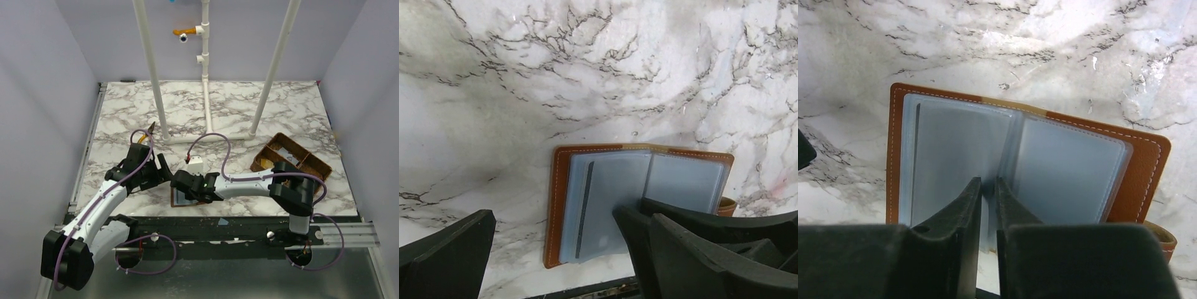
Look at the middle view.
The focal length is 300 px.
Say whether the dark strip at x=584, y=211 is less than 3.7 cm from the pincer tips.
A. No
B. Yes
A

